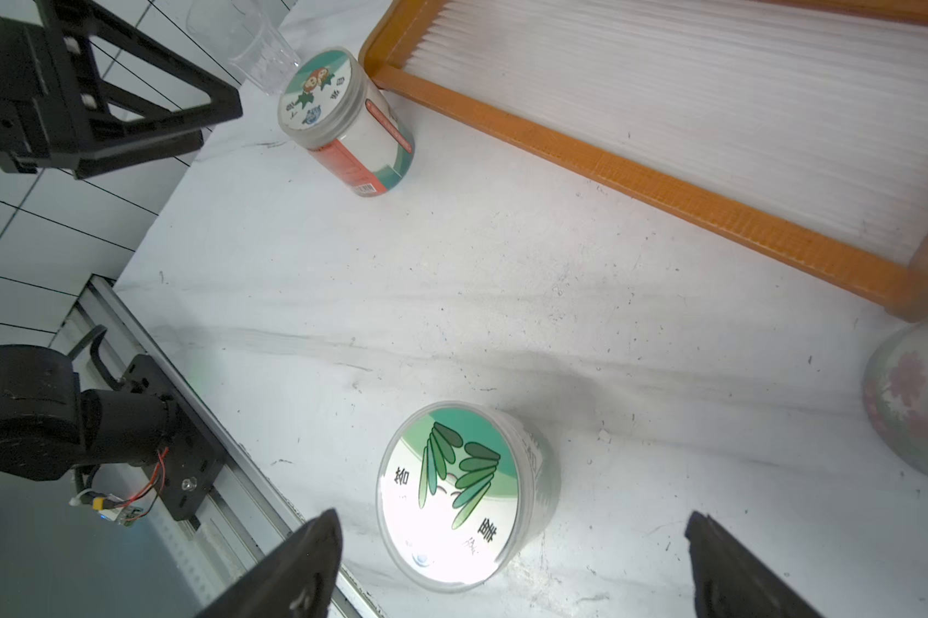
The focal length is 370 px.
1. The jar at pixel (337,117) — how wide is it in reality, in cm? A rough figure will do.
8 centimeters
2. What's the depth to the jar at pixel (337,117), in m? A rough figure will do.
0.30 meters
